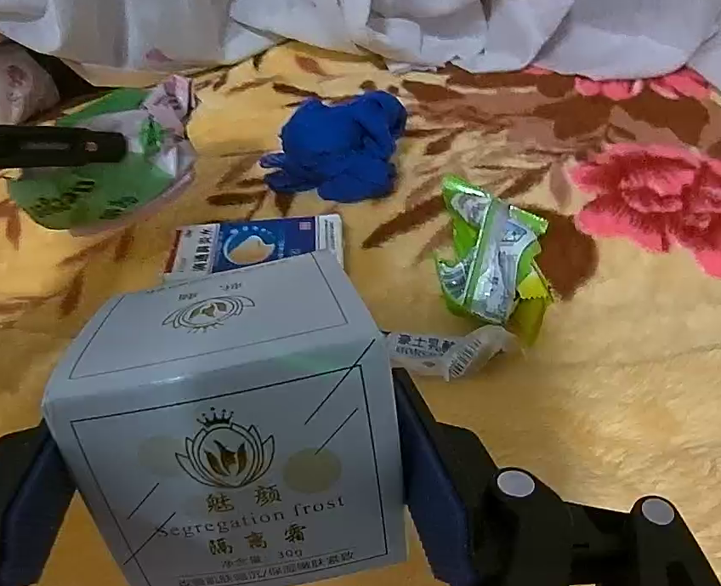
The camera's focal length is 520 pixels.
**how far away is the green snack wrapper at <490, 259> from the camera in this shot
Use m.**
0.291

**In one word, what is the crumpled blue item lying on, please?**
blanket

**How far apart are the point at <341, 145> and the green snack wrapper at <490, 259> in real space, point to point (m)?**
0.150

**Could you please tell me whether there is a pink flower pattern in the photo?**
Yes, there are pink flowers printed on the yellow fabric.

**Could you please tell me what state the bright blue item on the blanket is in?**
crumpled up

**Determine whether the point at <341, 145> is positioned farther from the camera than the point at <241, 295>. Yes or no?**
Yes.

